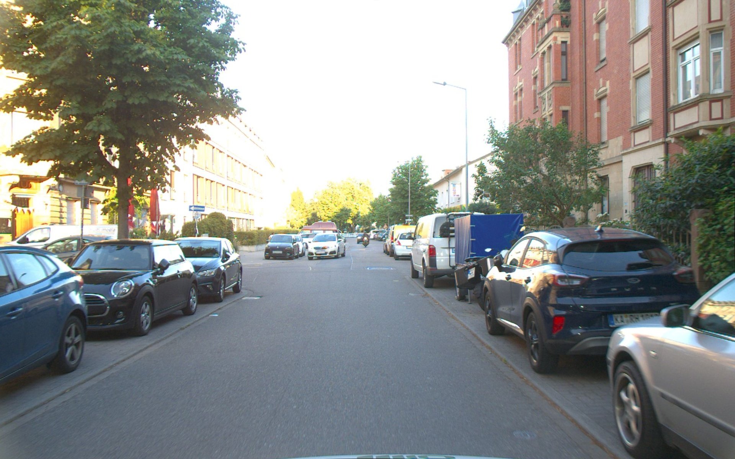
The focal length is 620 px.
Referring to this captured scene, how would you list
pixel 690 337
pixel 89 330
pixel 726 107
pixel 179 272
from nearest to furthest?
1. pixel 690 337
2. pixel 89 330
3. pixel 179 272
4. pixel 726 107

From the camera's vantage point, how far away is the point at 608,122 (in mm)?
28840

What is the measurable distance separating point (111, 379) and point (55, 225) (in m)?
23.9

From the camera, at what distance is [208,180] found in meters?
63.4

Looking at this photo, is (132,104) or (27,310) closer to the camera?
(27,310)

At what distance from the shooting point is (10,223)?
29.0 meters

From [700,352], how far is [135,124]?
1270 centimetres

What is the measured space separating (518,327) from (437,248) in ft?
29.5

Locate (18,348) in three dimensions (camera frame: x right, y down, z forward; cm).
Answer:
(-334, 110, 581)

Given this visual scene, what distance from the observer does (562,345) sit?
20.5 ft

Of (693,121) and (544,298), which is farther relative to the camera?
(693,121)

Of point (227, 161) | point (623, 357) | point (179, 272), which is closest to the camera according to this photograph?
point (623, 357)

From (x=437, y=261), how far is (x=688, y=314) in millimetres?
13142

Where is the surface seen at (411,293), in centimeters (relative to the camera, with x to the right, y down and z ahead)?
(98, 168, 1604)

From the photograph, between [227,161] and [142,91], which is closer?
[142,91]

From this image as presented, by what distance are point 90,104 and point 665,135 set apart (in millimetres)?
19851

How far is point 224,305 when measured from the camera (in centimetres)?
1390

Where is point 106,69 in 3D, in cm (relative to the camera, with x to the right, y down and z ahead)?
(-567, -316, 1311)

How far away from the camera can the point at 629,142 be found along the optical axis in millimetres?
26359

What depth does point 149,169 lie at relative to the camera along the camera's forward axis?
15.8m

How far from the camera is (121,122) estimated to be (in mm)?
14461

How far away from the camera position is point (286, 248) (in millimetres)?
36627

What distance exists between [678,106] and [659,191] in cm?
1158
